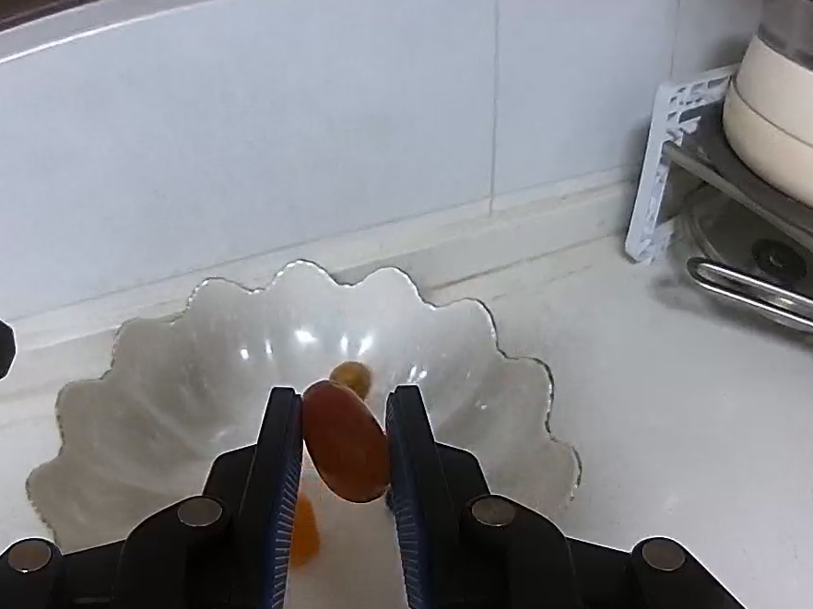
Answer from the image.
Is the breadth of the oval reddish-brown fruit at 342,433 smaller than 2.9cm? (yes/no) Answer: Yes.
Which is more close to camera, the oval reddish-brown fruit at 342,433 or the bowl at 183,392? Answer: The oval reddish-brown fruit.
